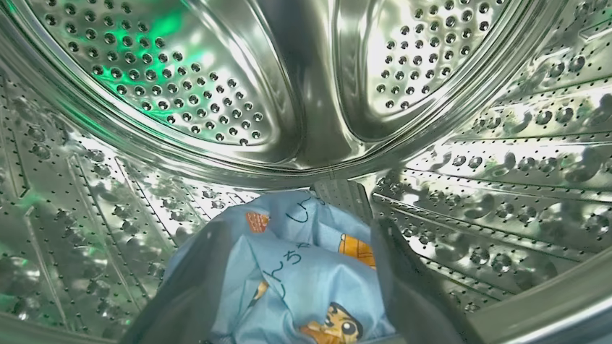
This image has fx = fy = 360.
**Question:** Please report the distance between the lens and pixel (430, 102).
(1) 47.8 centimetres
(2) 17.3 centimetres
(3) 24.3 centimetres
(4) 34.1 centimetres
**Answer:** 4

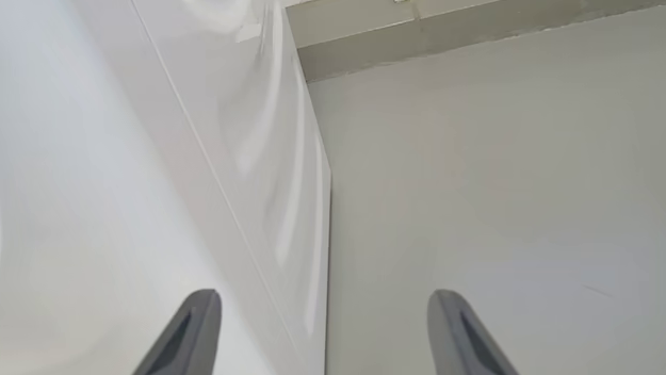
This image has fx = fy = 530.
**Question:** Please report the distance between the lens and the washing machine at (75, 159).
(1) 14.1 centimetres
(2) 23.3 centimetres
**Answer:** 2

